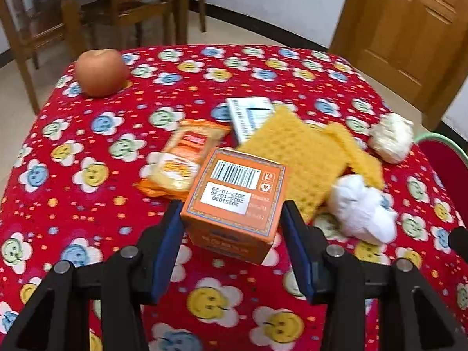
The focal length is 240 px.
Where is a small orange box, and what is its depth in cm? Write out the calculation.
Pixel: (233, 207)
Edges: (190, 191), (279, 216)
Apparent size = sqrt((279 - 190)^2 + (216 - 191)^2) = 92 px
True size ≈ 4.2 cm
Depth = focal length * true size / apparent size = 240 * 4.2 / 92 = 11.0 cm
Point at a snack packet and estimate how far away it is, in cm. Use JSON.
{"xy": [171, 177], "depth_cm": 19.5}
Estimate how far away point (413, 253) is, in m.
0.178
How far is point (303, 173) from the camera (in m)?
0.185
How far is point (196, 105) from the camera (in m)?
0.291
